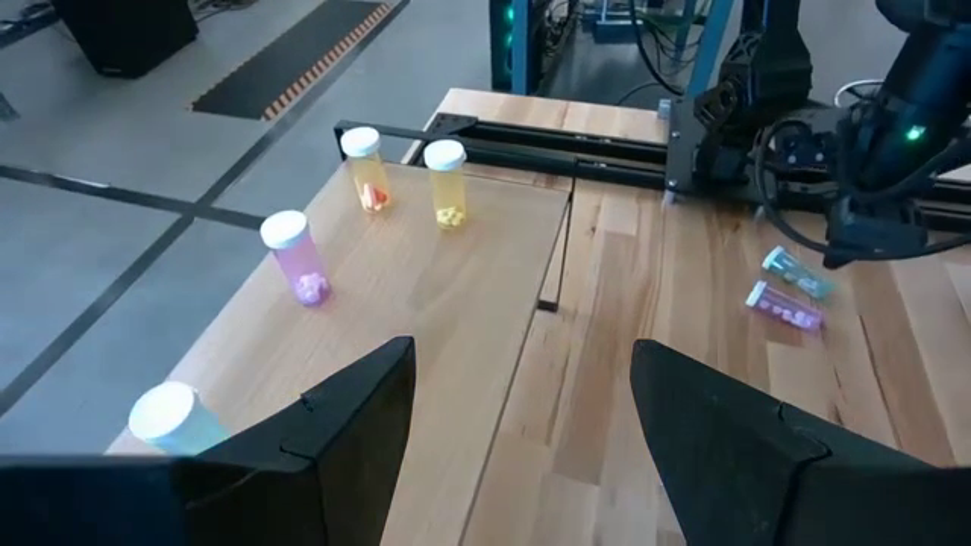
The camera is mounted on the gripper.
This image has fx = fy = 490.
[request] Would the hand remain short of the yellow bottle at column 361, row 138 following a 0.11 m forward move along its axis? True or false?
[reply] True
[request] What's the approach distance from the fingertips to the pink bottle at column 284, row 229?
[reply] 17.9 cm forward.
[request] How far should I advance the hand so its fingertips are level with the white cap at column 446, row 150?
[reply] 24.6 cm ahead.
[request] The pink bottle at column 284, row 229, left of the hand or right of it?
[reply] left
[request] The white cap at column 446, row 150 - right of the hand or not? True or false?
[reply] False
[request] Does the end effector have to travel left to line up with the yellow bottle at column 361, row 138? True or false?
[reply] True
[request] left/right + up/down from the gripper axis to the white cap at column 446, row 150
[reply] Shift 3.9 cm left and 2.2 cm up.
